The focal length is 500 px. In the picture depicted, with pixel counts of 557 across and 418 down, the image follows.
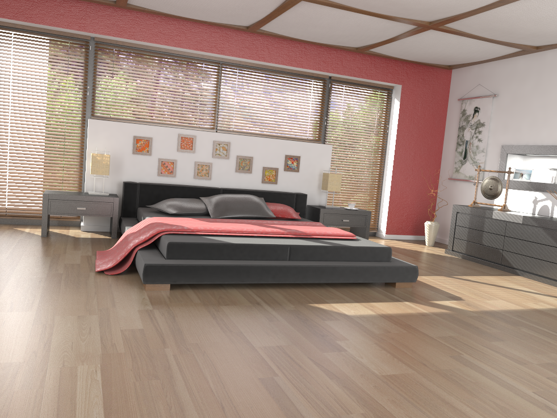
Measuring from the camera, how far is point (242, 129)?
6235mm

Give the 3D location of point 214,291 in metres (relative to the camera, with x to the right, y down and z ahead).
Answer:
(-0.44, 0.57, 3.48)

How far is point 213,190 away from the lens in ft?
18.8

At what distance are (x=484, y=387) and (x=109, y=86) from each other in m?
4.96

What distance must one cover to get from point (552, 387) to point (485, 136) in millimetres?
4595

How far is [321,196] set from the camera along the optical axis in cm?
643

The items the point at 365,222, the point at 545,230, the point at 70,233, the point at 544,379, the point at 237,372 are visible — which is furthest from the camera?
the point at 365,222

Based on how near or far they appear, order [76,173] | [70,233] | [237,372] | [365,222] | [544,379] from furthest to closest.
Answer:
[365,222] > [76,173] > [70,233] > [544,379] > [237,372]

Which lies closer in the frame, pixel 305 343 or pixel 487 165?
pixel 305 343

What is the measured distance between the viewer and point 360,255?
13.3ft

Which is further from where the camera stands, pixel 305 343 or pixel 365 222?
pixel 365 222

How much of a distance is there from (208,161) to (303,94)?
5.19ft

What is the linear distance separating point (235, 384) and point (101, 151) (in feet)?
12.2

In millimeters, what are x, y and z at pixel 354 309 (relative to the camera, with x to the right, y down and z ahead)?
(505, 669, 3335)

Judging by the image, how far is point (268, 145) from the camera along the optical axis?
6096 millimetres

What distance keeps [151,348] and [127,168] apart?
3511 mm

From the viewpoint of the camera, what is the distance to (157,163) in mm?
5654

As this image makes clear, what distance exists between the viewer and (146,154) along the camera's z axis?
18.3 feet

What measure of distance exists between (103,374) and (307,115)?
16.5 ft

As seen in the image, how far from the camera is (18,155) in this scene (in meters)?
5.41

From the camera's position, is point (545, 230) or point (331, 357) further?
point (545, 230)

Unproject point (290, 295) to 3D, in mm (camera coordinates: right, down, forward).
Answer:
(89, 610, 3568)

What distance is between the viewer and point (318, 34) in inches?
213
